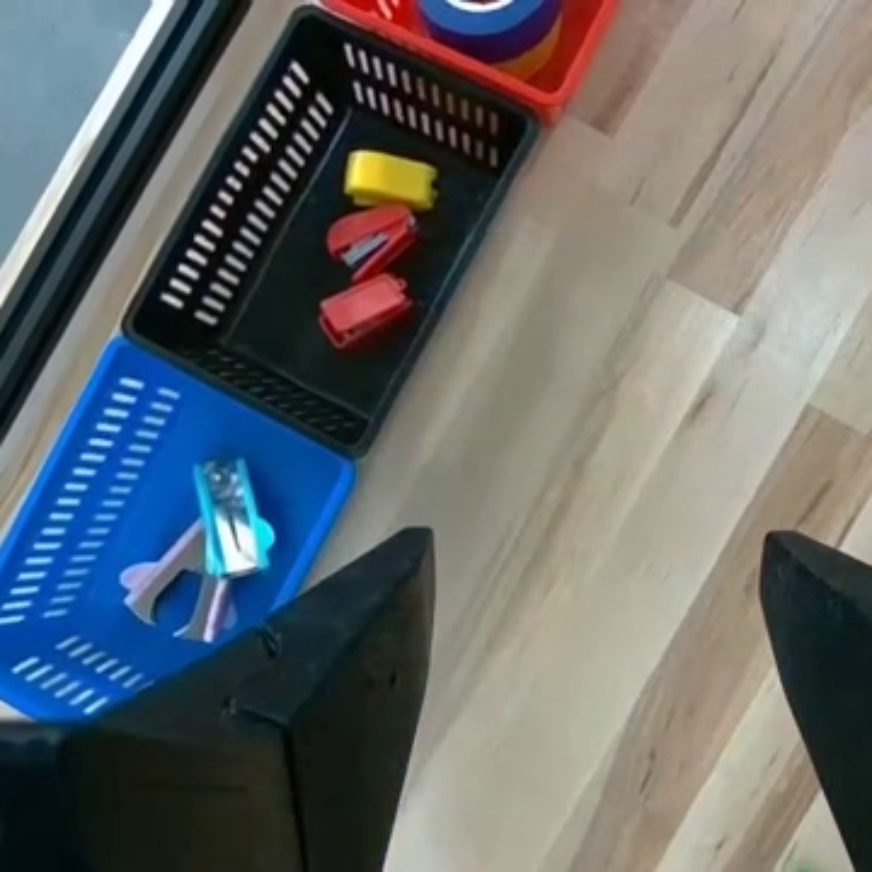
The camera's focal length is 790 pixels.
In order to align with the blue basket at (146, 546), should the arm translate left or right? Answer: From what I can see, left.
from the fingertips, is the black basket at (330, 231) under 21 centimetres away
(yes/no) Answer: No
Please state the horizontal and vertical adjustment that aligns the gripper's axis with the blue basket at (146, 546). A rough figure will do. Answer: It's 19 centimetres left and 11 centimetres down in the gripper's frame.
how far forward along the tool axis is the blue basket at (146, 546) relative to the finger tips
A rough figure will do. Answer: 23 centimetres.
